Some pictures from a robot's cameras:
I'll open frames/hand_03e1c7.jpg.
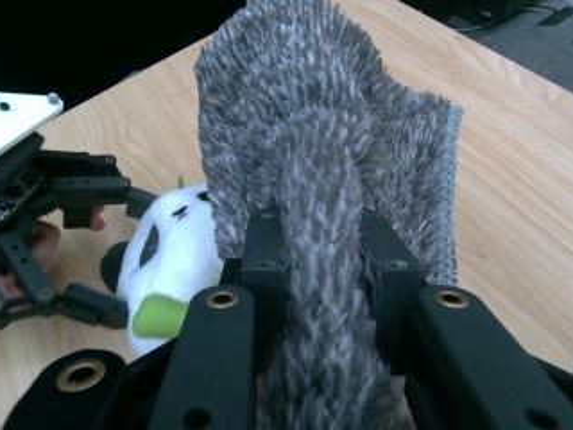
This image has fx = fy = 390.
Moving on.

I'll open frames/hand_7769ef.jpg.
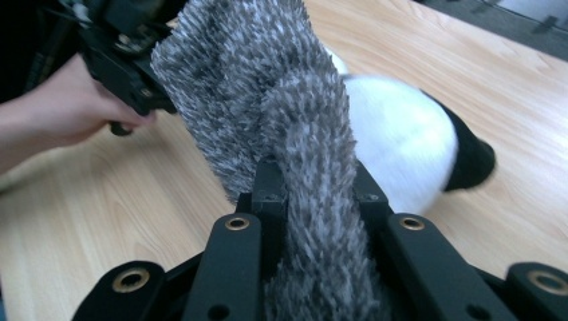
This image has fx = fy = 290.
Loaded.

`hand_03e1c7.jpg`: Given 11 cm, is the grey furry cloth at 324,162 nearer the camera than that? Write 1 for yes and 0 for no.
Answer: 1
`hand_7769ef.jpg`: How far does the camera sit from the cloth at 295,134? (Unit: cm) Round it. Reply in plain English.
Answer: Roughly 9 cm.
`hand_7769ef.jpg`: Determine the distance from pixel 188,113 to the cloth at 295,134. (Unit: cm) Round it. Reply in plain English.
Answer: Looks like 7 cm.
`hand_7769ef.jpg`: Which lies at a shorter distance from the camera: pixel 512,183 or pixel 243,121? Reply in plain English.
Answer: Pixel 243,121, it seems.
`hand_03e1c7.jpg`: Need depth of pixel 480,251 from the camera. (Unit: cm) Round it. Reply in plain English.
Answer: Close to 29 cm.
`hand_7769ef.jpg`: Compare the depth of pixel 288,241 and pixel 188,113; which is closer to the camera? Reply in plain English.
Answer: Pixel 288,241 is the nearer one.
